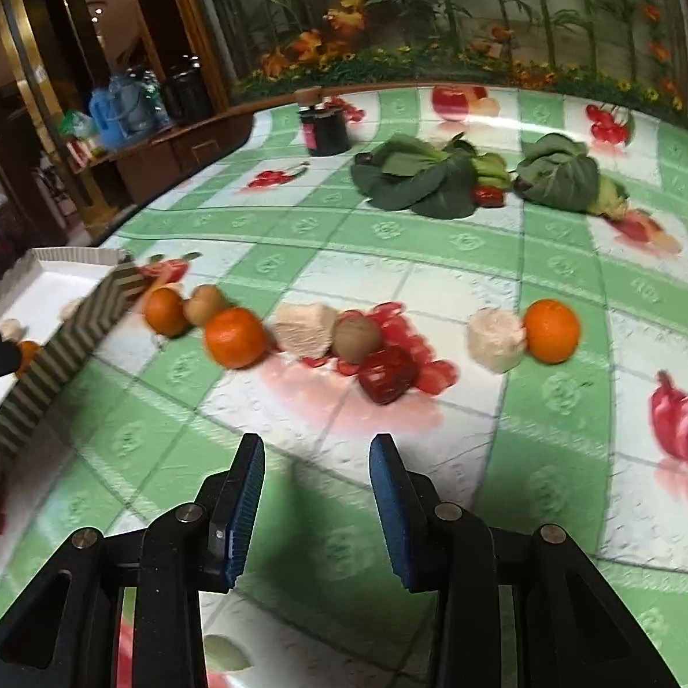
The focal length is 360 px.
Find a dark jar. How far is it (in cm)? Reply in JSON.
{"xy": [324, 129], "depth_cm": 36.8}
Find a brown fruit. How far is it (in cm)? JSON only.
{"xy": [356, 339], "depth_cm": 15.8}
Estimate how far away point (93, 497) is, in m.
0.150
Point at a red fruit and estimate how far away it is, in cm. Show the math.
Pixel: (388, 375)
Opposite edges: (366, 395), (407, 353)
Size in pixels = √((407 - 366)² + (395 - 353)²) = 59 px
True size ≈ 2.5 cm
Depth = focal length × true size / size in pixels = 360 × 2.5 / 59 = 15.3 cm
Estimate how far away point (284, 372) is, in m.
0.180
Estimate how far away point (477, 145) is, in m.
0.342
